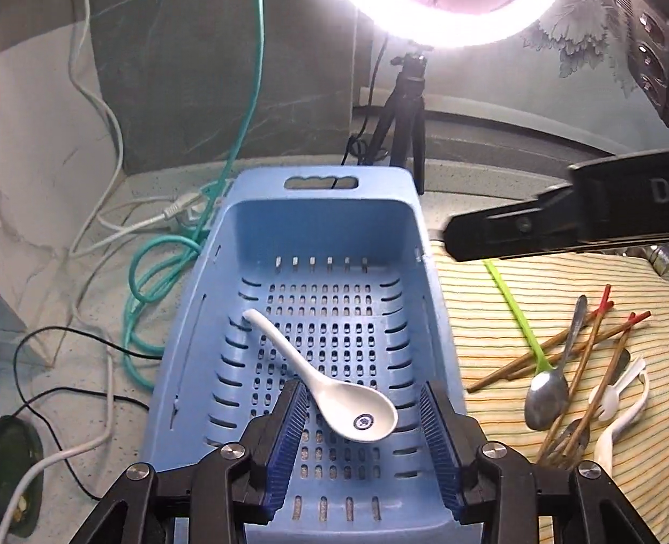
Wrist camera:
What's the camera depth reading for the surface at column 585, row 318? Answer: approx. 25.2 cm
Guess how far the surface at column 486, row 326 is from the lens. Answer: approx. 25.6 cm
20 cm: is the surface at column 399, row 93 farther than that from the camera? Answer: yes
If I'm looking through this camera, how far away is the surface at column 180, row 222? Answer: approx. 36.1 cm
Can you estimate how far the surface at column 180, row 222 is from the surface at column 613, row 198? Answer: approx. 39.7 cm
